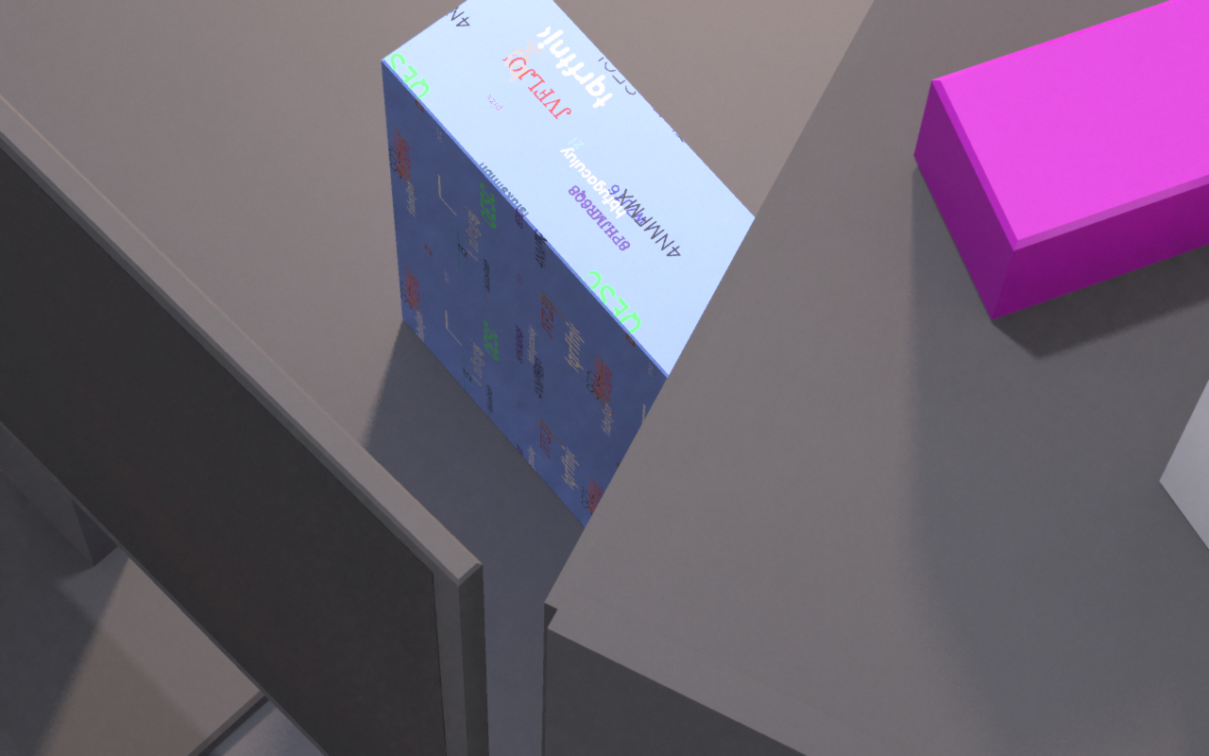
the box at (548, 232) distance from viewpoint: 1064 mm
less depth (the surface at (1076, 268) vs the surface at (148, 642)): The surface at (1076, 268)
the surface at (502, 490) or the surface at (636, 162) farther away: The surface at (502, 490)
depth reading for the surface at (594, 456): 1174 mm
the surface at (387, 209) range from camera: 1301 mm
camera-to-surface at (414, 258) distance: 1211 mm
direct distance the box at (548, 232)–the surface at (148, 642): 261 mm
